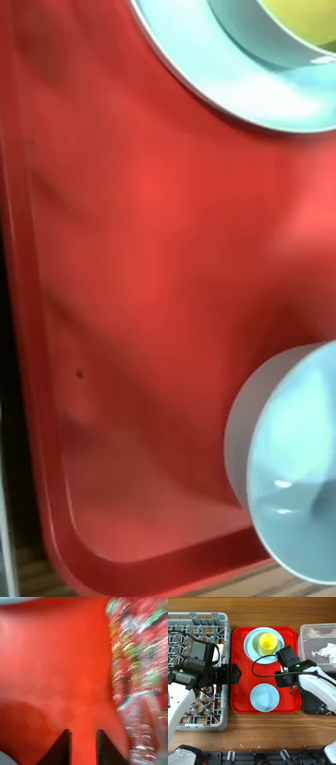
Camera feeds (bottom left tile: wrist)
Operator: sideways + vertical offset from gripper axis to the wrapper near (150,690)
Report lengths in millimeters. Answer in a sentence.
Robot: For the TCP to aim directly at the wrapper near (150,690), the required in-plane correction is 49 mm right and 18 mm up.
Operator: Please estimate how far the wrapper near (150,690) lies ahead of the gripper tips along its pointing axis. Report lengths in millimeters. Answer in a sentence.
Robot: The wrapper near (150,690) lies ahead of the gripper tips, along the gripper axis, by 26 mm.
